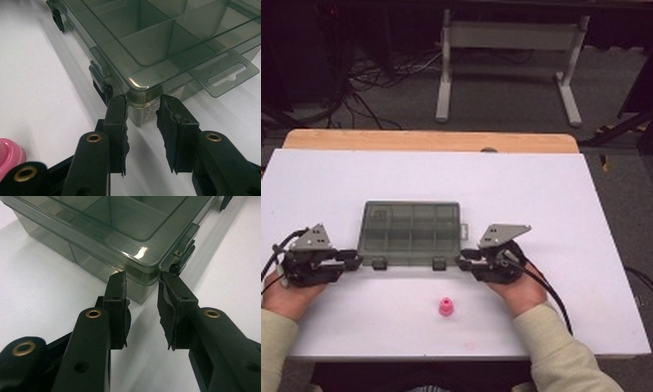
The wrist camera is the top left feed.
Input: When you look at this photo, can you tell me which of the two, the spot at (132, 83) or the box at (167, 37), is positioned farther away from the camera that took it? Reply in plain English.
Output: For the spot at (132, 83) versus the box at (167, 37), the deeper object is the box at (167, 37).
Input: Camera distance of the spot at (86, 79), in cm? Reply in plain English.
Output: The camera is separated from the spot at (86, 79) by 15.9 centimetres.
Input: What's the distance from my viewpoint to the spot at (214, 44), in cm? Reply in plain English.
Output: The range from the camera to the spot at (214, 44) is 11.5 centimetres.
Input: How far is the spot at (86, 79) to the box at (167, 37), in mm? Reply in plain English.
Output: The distance from the spot at (86, 79) to the box at (167, 37) is 79 millimetres.
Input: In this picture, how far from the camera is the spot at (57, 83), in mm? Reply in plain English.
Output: Along the camera's viewing axis, the spot at (57, 83) is 156 millimetres out.
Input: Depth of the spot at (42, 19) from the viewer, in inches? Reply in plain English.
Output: The range from the camera to the spot at (42, 19) is 8.5 inches.
